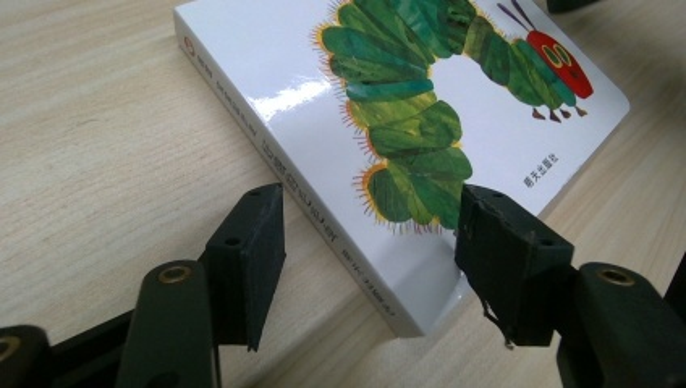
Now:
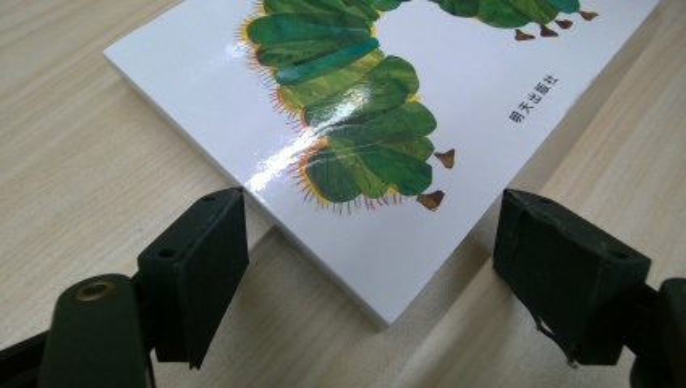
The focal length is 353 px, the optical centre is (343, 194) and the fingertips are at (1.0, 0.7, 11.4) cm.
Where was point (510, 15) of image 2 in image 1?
[530, 94]
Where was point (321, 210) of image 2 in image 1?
[378, 225]
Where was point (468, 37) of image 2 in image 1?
[500, 104]
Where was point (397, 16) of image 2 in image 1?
[449, 66]
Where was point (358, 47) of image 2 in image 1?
[416, 84]
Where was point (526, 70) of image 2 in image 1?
[538, 145]
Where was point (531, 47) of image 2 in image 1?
[542, 126]
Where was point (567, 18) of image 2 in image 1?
[567, 110]
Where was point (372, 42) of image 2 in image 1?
[428, 84]
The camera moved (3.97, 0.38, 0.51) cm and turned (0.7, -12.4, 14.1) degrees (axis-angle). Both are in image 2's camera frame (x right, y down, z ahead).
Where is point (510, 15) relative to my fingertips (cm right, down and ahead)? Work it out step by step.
Same point in image 1: (530, 94)
Lens distortion: small
With the camera's turn undone = (530, 94) rotated by (-0.7, 12.4, -14.1) degrees = (604, 26)
Parallax in x = 604 - 510 = 94 px
Pixels from centre = 604 - 343 = 261 px
Depth = (focal length · move right - pixels from centre · move ahead) / parallax = (353 · 3.97 - 261 · 0.51) / 94 = (1401.41 - 133.11) / 94 = 1268.3 / 94 = 13.5 cm
Right of the camera = (x - centre x) · depth / focal length = (510 - 343) · 13.5 / 353 = 6.4 cm
Down from the camera = (y - centre y) · depth / focal length = (15 - 194) · 13.5 / 353 = -6.8 cm
Offset = (right, down, depth) - fingertips = (6.4, -6.8, 13.5) - (1.0, 0.7, 11.4) = (5.4, -7.5, 2.1) cm
Between the fingers? no
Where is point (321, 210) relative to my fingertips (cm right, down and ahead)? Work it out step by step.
Same point in image 1: (378, 225)
Lens distortion: small
With the camera's turn undone = (378, 225) rotated by (-0.7, 12.4, -14.1) degrees = (465, 211)
Parallax in x = 465 - 321 = 144 px
Pixels from centre = 465 - 343 = 122 px
Depth = (focal length · move right - pixels from centre · move ahead) / parallax = (353 · 3.97 - 122 · 0.51) / 144 = (1401.41 - 62.22) / 144 = 1339.19 / 144 = 9.3 cm
Right of the camera = (x - centre x) · depth / focal length = (321 - 343) · 9.3 / 353 = -0.6 cm
Down from the camera = (y - centre y) · depth / focal length = (210 - 194) · 9.3 / 353 = 0.4 cm
Offset = (right, down, depth) - fingertips = (-0.6, 0.4, 9.3) - (1.0, 0.7, 11.4) = (-1.6, -0.3, -2.1) cm
Between the fingers? yes
